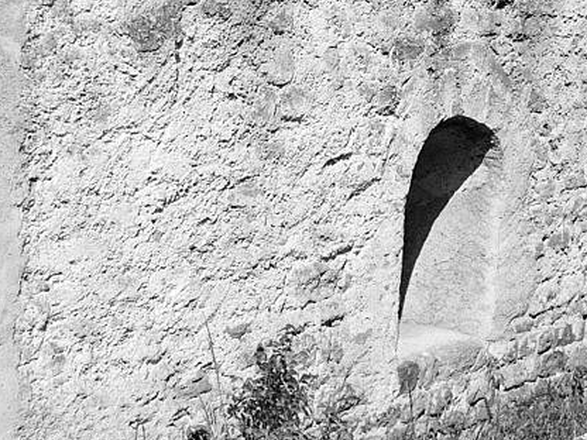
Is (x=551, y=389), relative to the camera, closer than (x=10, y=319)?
No

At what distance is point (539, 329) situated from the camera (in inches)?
234

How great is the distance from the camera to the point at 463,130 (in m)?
5.56

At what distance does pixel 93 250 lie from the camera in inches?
167

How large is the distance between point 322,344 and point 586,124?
2086mm

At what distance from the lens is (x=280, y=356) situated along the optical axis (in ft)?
15.9

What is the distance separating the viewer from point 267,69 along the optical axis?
4.67 meters

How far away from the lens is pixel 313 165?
4.90 meters

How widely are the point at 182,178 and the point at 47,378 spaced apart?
3.17 feet

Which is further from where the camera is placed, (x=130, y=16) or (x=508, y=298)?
(x=508, y=298)

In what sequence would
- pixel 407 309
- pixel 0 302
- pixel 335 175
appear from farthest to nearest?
pixel 407 309 > pixel 335 175 > pixel 0 302

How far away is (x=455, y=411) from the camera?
18.5 ft

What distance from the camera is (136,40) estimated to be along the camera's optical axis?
425 cm

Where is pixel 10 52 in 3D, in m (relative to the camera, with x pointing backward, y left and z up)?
(-3.96, 1.05, 0.62)

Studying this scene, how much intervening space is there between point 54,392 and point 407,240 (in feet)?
7.53

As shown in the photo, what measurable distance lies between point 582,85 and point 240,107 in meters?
2.25

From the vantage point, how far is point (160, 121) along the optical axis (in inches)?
171

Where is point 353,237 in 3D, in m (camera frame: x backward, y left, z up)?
(-5.08, -0.29, -0.09)

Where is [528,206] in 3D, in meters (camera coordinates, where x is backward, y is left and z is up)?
(-5.71, -1.30, 0.07)

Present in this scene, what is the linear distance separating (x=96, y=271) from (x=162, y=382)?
598 mm

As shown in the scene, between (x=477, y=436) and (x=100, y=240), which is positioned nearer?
(x=100, y=240)

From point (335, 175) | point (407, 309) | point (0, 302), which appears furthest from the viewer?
point (407, 309)

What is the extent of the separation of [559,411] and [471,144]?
64.9 inches
